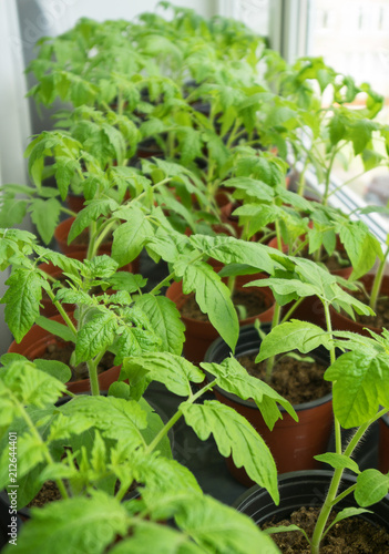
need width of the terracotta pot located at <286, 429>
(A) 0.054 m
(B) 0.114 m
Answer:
(B) 0.114 m
